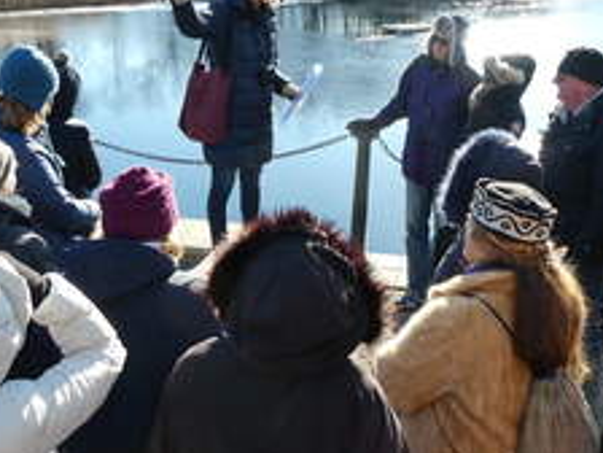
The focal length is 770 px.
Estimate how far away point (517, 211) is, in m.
1.75
